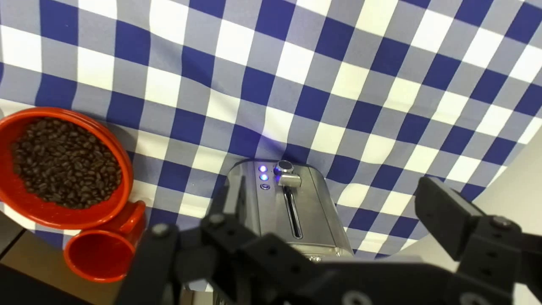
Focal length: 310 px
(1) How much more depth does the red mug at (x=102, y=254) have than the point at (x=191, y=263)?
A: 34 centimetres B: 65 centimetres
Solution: A
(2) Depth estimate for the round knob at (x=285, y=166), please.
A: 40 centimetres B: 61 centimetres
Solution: A
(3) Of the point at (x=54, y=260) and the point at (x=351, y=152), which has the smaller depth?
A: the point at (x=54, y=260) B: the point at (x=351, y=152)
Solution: B
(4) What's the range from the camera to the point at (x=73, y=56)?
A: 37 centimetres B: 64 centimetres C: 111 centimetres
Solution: A
